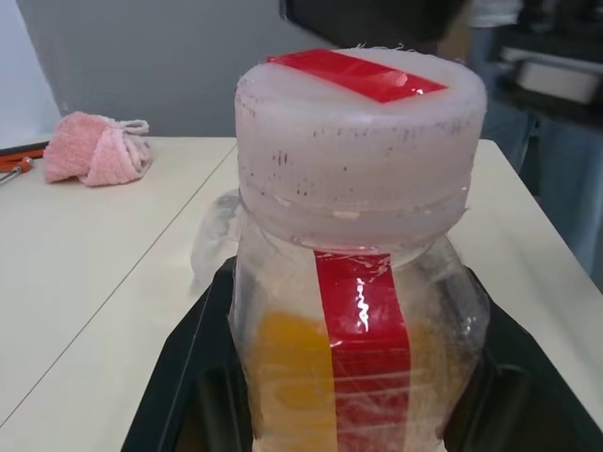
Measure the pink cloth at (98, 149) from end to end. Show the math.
Physical size ≈ 9.5 cm
Edges: (95, 186), (102, 116)
Apparent size = √((102 − 95)² + (186 − 116)²) = 70 px
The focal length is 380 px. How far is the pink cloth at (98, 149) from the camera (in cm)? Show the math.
Depth = focal length × physical size ÷ apparent size = 380 × 9.5 ÷ 70 = 51.6 cm
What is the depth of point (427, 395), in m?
0.061
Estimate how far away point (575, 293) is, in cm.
29.5
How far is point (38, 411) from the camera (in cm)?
22.6
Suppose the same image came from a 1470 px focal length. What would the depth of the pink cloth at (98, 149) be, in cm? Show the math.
Depth = focal length × physical size ÷ apparent size = 1470 × 9.5 ÷ 70 = 199.5 cm
